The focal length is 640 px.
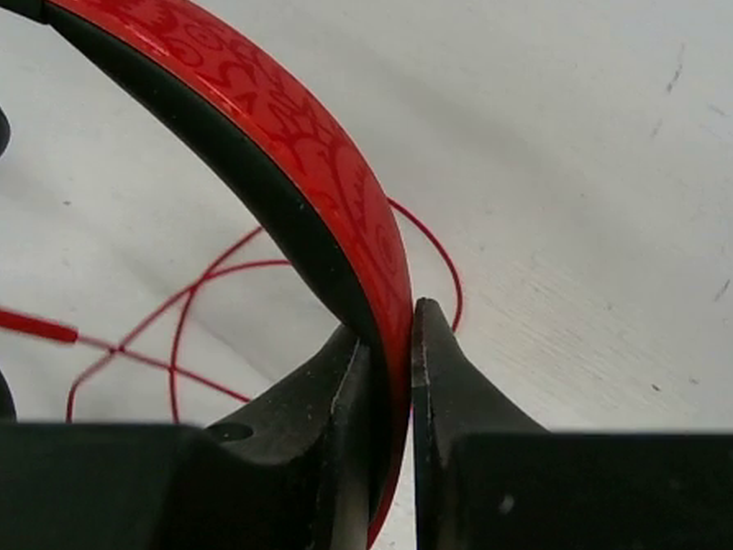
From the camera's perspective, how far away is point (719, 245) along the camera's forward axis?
363 millimetres

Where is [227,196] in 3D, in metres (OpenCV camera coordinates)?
(-0.092, -0.052, 0.433)

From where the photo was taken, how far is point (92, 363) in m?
0.431

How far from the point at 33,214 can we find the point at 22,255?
0.095 feet

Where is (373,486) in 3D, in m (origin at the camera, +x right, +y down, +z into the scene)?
(0.001, 0.040, 0.124)

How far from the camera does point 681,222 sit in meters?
0.370

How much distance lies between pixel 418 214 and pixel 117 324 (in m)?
0.208

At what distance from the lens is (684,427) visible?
35.0cm

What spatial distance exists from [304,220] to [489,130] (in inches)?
12.70

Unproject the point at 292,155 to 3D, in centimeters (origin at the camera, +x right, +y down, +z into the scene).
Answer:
(-1.2, -1.9, 10.4)

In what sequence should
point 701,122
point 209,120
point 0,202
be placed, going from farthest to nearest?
point 0,202
point 701,122
point 209,120

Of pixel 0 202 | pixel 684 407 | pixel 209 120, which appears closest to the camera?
pixel 209 120

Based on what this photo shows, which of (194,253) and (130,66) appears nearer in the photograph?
(130,66)

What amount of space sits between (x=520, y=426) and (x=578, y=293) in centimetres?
31.3

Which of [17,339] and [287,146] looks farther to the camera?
[17,339]

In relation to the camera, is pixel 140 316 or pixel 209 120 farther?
pixel 140 316

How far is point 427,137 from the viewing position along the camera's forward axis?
412mm

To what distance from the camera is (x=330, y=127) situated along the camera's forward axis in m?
0.115

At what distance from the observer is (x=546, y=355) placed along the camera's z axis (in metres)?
0.373

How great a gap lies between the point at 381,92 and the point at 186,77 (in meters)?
0.340

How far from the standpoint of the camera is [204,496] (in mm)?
45

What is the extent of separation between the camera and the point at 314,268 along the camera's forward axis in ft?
0.367

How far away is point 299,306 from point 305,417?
326 mm
